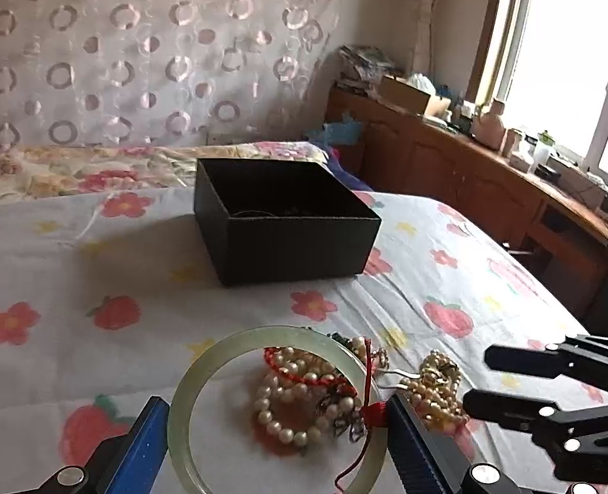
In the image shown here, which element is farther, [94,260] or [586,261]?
[586,261]

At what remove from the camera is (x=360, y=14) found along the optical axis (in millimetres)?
2040

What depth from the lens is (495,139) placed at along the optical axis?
157.7 centimetres

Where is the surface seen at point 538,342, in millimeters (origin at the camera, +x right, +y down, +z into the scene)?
(232, 83, 305)

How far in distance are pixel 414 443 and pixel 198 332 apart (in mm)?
174

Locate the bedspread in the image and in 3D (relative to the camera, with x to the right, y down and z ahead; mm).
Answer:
[36,269], at (-213, 10, 243)

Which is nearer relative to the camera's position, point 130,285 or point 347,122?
point 130,285

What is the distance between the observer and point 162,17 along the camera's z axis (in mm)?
1589

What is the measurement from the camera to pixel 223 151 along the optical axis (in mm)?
1352

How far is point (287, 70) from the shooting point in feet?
6.712

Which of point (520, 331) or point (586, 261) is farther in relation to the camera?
point (586, 261)

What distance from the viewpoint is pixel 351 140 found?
199.5cm

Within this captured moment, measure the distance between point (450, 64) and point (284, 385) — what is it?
89.32 inches

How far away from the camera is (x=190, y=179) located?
1102 mm

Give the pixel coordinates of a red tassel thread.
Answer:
(375, 414)

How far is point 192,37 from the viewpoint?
1723mm

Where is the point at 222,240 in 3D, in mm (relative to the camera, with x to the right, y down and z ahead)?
(-58, -5, 264)

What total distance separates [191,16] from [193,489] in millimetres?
2111

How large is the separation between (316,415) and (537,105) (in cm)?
209.5

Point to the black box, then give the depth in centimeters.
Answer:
(285, 220), 26.1 centimeters
